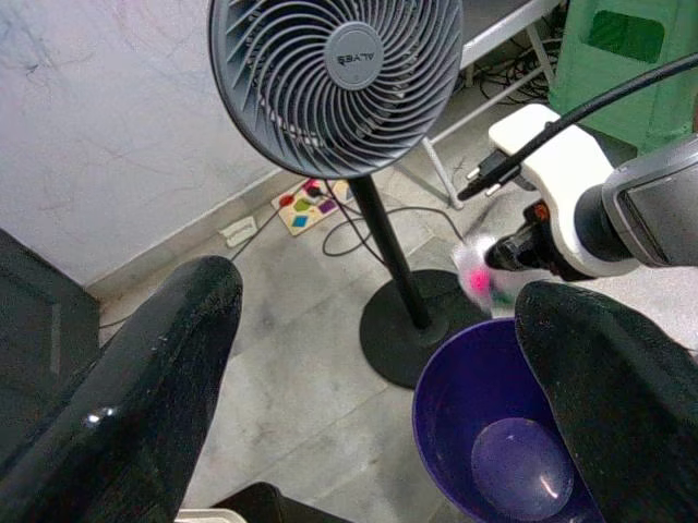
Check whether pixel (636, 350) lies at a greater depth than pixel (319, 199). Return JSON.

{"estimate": false}

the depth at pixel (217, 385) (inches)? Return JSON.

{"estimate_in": 3.7}

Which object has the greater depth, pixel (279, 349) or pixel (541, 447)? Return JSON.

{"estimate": "pixel (279, 349)"}

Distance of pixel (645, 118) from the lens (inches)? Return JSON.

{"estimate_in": 36.8}

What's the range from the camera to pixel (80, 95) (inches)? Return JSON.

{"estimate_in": 40.0}

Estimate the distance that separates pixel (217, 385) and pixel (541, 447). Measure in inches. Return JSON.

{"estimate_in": 32.2}

